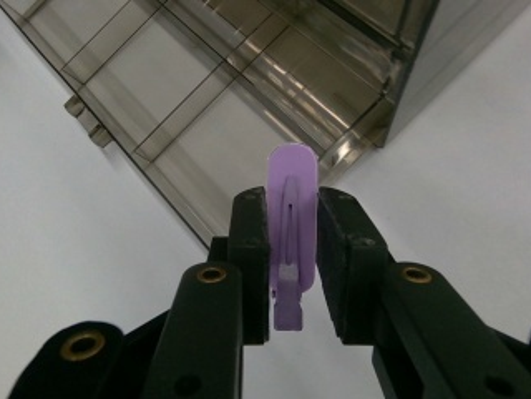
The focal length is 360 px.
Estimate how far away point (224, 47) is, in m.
0.200
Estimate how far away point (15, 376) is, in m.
0.181
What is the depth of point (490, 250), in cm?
15.4
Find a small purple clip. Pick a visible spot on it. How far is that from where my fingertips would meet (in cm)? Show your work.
Where the fingertips would meet: at (291, 220), depth ≈ 11.2 cm
Small purple clip: at (291, 218), depth ≈ 9.2 cm
Ahead = object depth − fingertip depth = 9.2 − 11.2 = -2.0 cm
Right of the fingertips ≈ -0.2 cm
Down from the fingertips ≈ -0.2 cm
Straight-line distance = √(ahead² + right² + down²) = √((-2.0)² + (-0.2)² + (-0.2)²) = 2.0 cm
